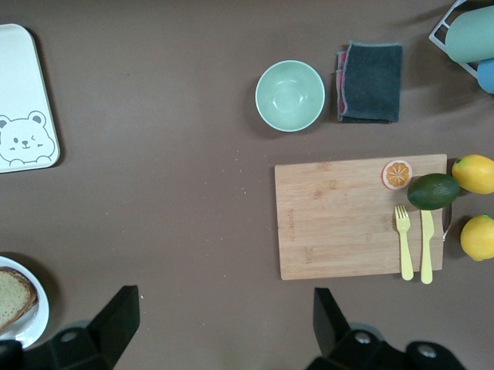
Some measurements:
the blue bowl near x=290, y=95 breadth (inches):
4.7
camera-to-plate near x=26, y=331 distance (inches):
25.4
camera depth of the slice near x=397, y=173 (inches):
22.2
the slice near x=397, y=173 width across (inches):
2.2
